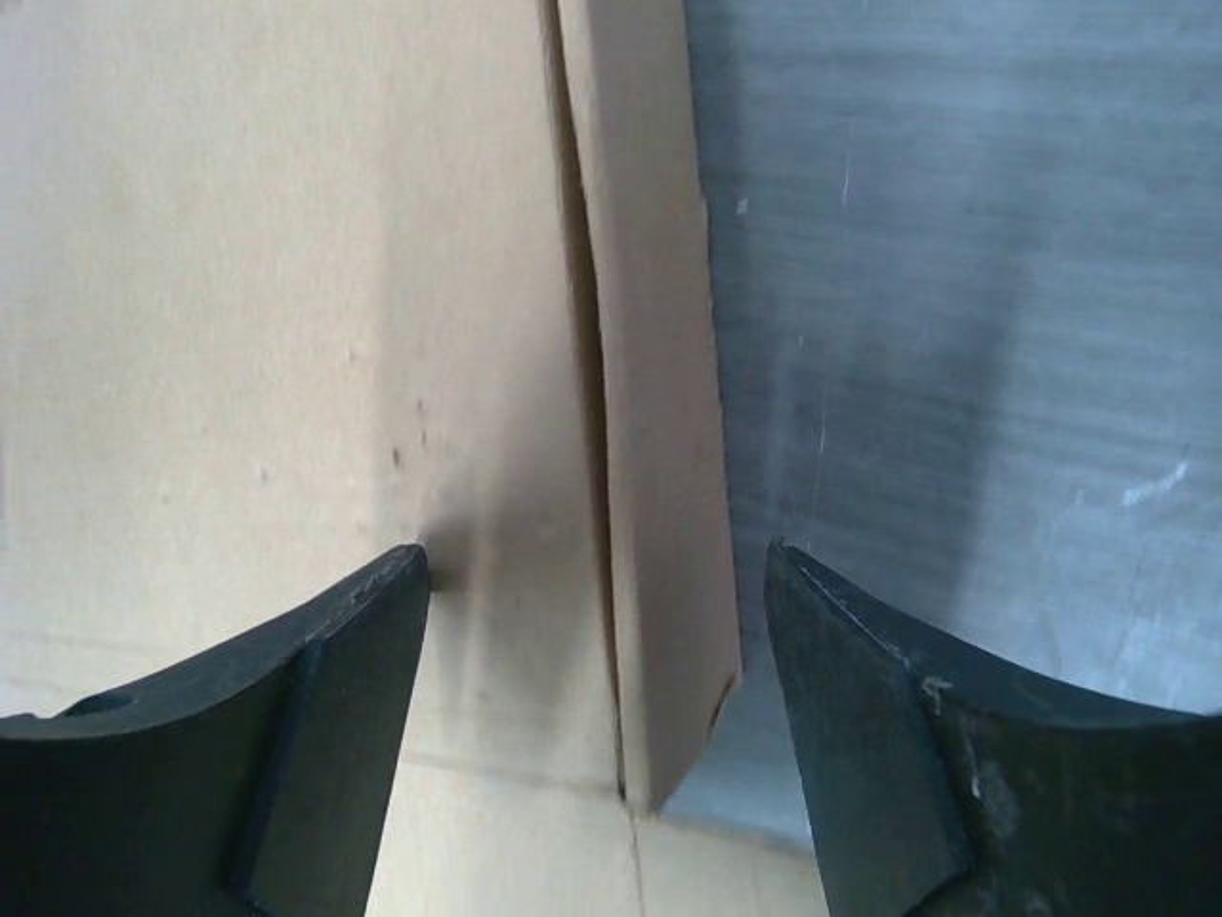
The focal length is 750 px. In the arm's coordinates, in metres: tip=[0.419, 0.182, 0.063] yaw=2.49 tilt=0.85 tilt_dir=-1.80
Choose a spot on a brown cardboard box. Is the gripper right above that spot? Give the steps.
Brown cardboard box: at (316, 234)
Going straight down, the gripper lands at: (589, 557)
Gap right in the image ≈ -0.050 m
Gap up in the image ≈ 0.064 m
Image right, in the arm's axes = (cos(yaw), sin(yaw)) = (cos(2.49), sin(2.49)) = (-0.795, 0.606)
Image up, in the arm's axes = (-sin(yaw), cos(yaw)) = (-0.606, -0.795)
Move = gap right × image right + gap up × image up = -0.050 × (-0.795, 0.606) + 0.064 × (-0.606, -0.795) = (0.001, -0.081) m
Goal = tip + move = (0.419, 0.182) + (0.001, -0.081) = (0.420, 0.101) m
Distance to move = √(0.001² + (-0.081)²) = 0.081 m
Lined up (within 0.02 m)? 0.081 ≥ 0.02, so no
